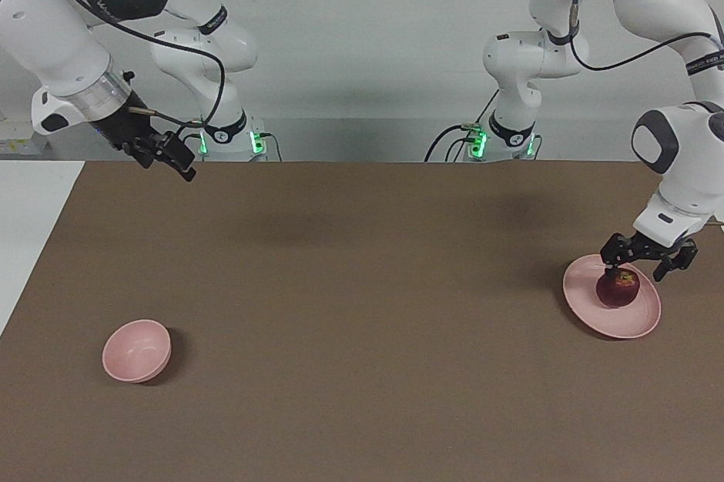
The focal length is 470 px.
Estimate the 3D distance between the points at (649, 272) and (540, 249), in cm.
23.5
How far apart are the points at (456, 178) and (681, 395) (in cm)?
66.3
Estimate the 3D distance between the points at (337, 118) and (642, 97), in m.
1.209
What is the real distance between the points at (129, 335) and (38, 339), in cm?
19.4
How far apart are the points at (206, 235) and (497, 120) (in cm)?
83.6
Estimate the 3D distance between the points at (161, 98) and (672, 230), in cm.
175.0
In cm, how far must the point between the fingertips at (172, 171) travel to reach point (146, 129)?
12.3
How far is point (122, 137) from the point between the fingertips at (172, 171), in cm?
13.3
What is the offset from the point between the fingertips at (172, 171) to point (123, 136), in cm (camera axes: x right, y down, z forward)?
-1.5, -2.6, -13.1
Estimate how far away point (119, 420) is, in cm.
84.4
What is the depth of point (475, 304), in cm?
99.4
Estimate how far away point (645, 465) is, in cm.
81.1
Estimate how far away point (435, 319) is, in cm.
97.2
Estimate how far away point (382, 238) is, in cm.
109.9
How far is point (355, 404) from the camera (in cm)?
86.9
